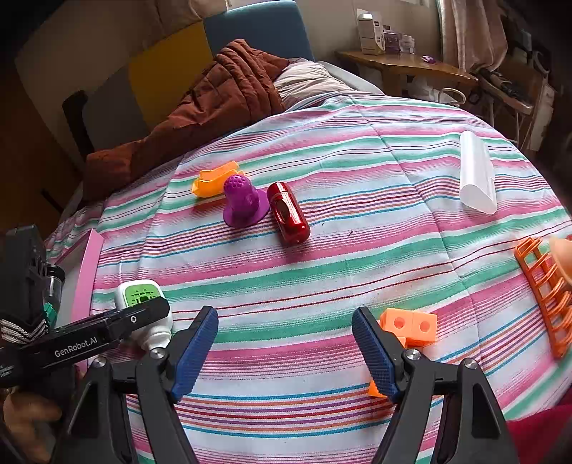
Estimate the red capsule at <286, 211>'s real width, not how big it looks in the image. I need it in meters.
approximately 0.025 meters

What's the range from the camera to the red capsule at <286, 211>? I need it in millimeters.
approximately 197 millimeters

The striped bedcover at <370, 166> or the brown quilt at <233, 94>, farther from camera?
the brown quilt

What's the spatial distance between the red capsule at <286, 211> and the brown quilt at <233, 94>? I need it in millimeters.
approximately 319 millimeters

